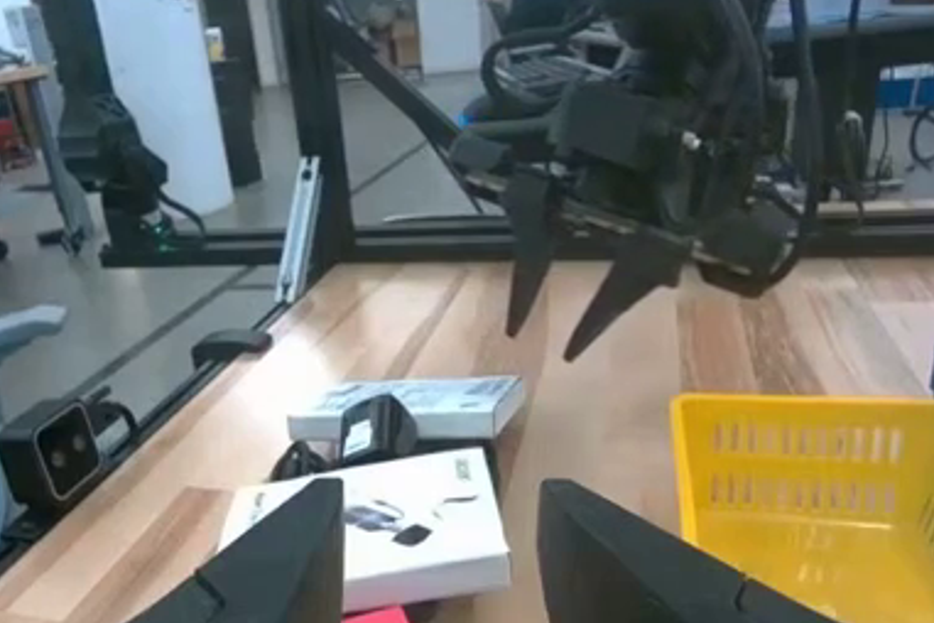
axial distance tip to the box seen at (422, 516):
7 in
Tool tip up/down in camera frame to the box seen at (422, 516):
down
